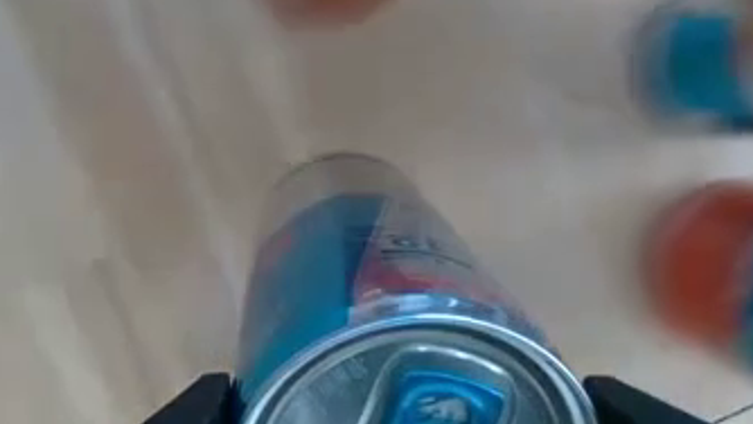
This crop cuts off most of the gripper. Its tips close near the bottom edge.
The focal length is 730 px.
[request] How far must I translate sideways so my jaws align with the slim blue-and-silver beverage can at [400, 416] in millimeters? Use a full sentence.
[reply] The lateral offset of the slim blue-and-silver beverage can at [400, 416] from the gripper fingertips is 5 millimetres left.
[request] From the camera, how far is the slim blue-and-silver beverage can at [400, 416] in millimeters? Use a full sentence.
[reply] The photo places the slim blue-and-silver beverage can at [400, 416] at a depth of 99 millimetres.
